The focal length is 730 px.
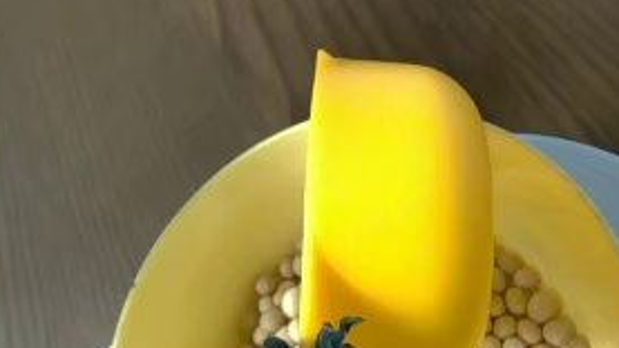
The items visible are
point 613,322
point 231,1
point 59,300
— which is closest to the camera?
point 613,322

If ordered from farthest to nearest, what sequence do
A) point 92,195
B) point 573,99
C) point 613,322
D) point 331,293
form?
point 92,195 → point 573,99 → point 613,322 → point 331,293

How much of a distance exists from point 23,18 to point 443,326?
0.380m

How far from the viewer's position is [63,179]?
0.338m

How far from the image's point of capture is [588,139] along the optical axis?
251 mm

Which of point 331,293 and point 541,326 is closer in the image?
point 331,293

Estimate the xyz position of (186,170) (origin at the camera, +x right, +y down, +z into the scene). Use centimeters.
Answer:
(-5.3, -0.2, 31.2)

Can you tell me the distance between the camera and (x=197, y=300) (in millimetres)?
196

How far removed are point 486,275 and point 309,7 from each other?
0.786 feet

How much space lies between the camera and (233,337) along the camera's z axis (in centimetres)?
20.4

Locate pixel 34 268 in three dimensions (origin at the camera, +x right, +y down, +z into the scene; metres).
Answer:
(-0.121, 0.042, 0.317)

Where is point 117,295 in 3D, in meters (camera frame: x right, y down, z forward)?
(-0.078, 0.049, 0.293)

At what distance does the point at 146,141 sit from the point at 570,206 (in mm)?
221

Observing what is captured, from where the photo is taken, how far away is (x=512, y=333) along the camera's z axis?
0.594ft

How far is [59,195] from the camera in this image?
1.096 ft

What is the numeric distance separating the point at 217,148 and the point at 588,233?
0.189m

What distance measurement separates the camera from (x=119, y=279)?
11.66 inches

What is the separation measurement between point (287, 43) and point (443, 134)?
0.222 m

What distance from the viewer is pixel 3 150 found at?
36.6 centimetres

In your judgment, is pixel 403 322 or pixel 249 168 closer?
pixel 403 322

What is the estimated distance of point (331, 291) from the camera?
0.104 meters

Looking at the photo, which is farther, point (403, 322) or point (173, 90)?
point (173, 90)
